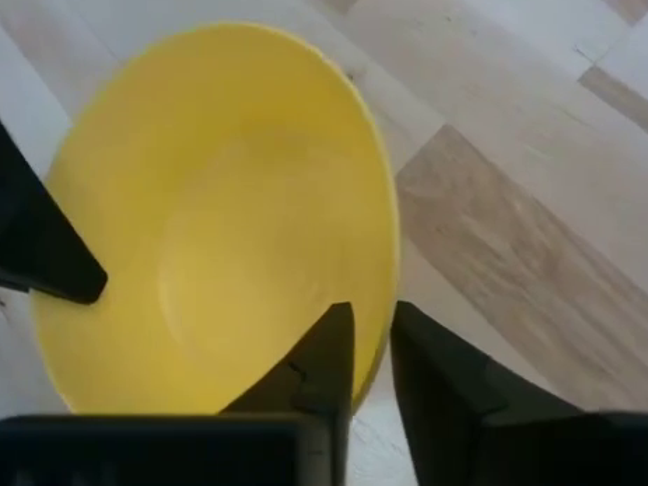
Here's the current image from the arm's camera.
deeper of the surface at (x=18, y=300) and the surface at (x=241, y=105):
the surface at (x=18, y=300)
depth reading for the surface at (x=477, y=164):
182 mm
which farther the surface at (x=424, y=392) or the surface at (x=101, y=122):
the surface at (x=101, y=122)
